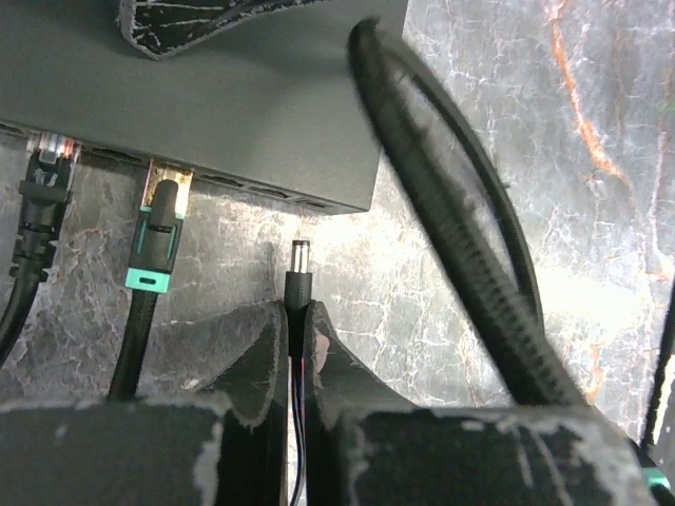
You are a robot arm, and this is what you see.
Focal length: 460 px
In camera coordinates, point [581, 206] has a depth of 8.4 inches.
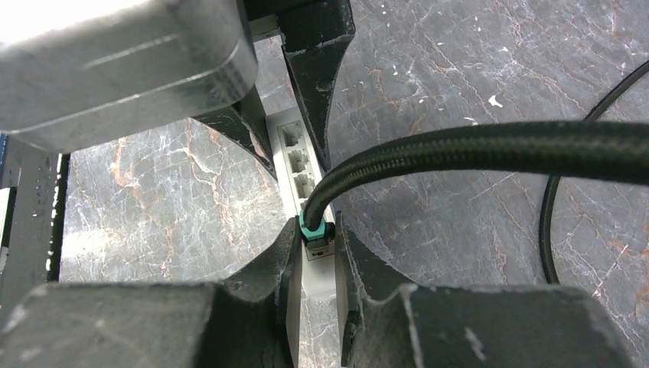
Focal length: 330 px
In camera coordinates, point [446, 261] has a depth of 8.5 inches.
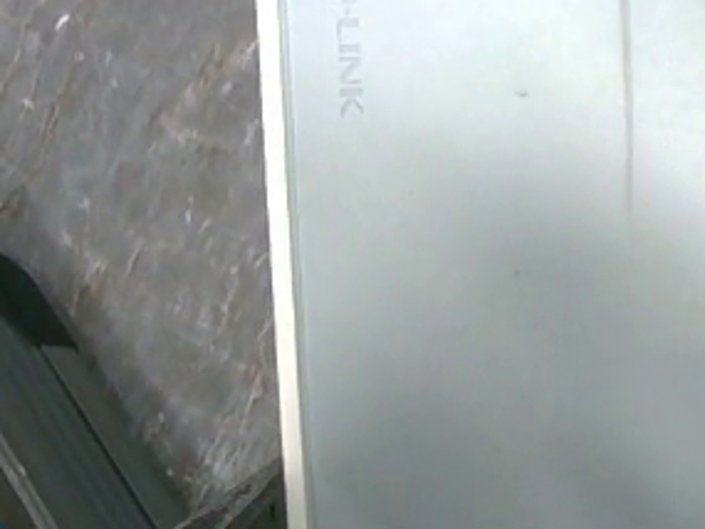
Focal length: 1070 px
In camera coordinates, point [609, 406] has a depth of 4.9 inches.
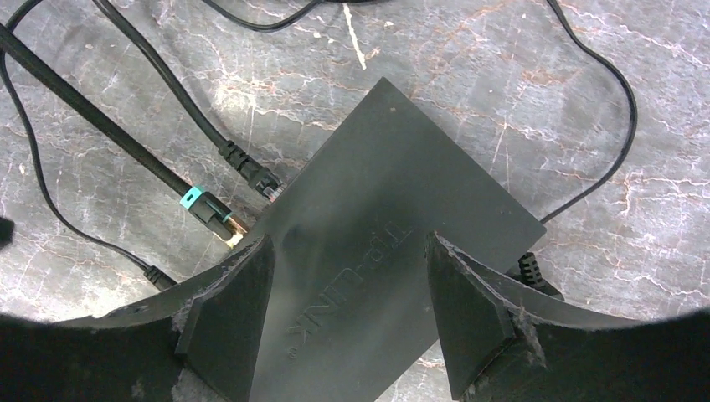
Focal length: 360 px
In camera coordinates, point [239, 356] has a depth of 4.1 inches.
